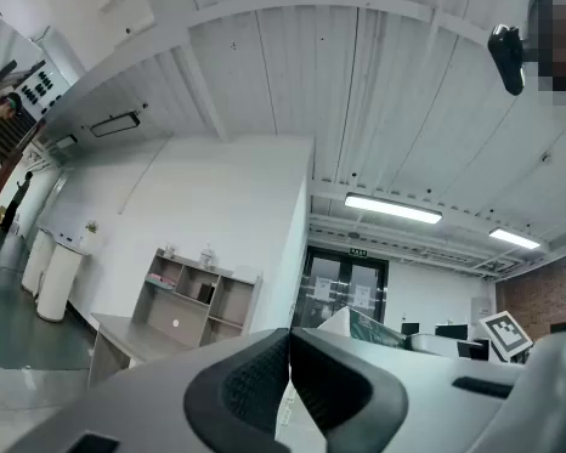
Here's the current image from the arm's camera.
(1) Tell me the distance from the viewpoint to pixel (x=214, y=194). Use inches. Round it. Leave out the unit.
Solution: 66
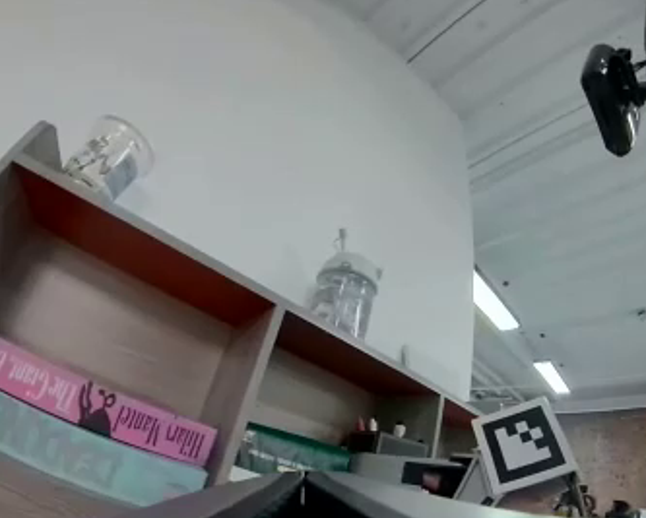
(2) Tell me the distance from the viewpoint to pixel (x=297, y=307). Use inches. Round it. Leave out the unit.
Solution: 12
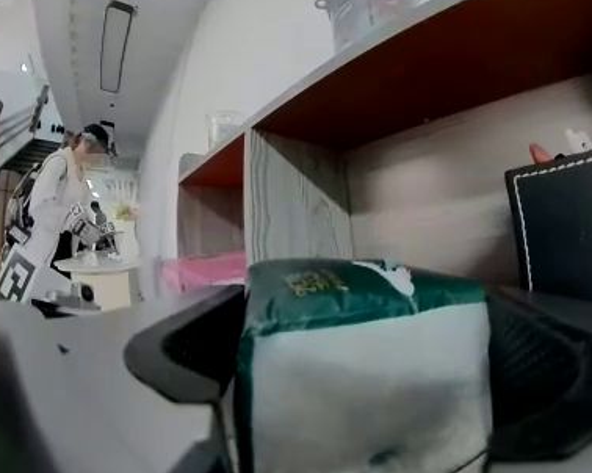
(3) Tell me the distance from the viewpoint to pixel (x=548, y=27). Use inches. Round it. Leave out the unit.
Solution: 2
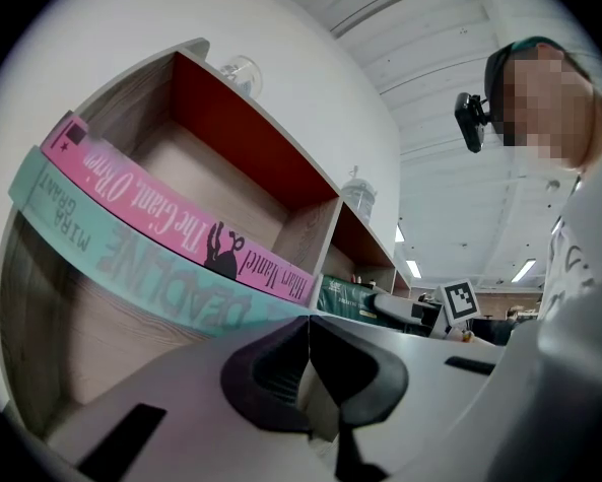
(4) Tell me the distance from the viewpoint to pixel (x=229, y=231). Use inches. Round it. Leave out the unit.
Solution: 4
